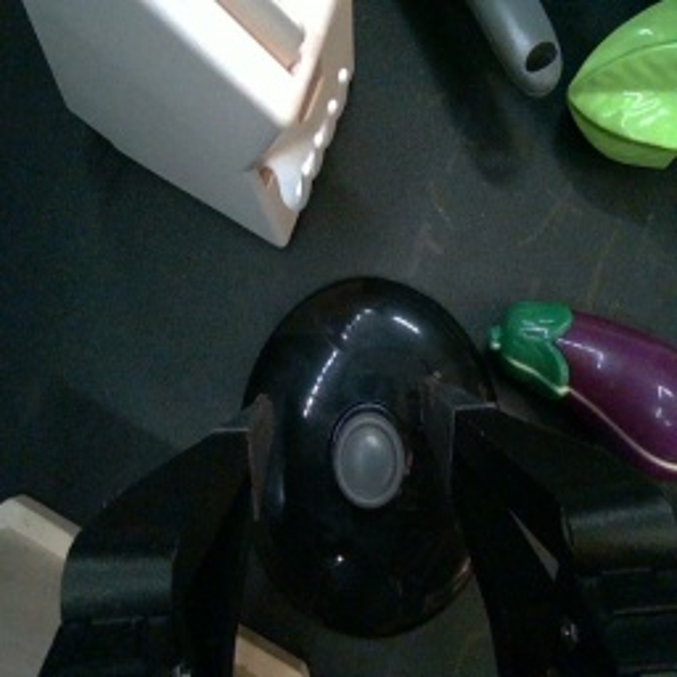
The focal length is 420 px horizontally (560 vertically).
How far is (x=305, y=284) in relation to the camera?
0.186 metres

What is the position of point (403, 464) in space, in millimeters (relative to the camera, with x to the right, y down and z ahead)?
(23, 33, 149)

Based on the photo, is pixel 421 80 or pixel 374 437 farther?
pixel 421 80

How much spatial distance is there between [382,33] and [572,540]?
18.0 cm

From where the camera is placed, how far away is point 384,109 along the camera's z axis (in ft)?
0.618

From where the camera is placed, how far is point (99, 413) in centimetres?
18.8

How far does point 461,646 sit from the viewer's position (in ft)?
0.562

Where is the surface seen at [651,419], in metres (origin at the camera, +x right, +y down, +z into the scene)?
(0.108, 0.020, 0.142)

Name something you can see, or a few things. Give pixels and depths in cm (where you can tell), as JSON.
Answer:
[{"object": "pot lid", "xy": [345, 543], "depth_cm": 16.2}, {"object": "purple eggplant", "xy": [609, 358], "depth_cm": 14.9}, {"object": "white toaster", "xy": [226, 93]}]

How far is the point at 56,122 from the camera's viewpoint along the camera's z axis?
0.198 meters

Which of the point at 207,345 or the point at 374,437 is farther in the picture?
the point at 207,345

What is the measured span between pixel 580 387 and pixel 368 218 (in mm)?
99

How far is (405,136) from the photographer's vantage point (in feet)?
0.614

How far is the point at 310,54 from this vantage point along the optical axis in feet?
0.285

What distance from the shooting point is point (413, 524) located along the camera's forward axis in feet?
0.529

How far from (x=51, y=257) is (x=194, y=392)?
0.086 meters

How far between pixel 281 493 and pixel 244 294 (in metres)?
0.068
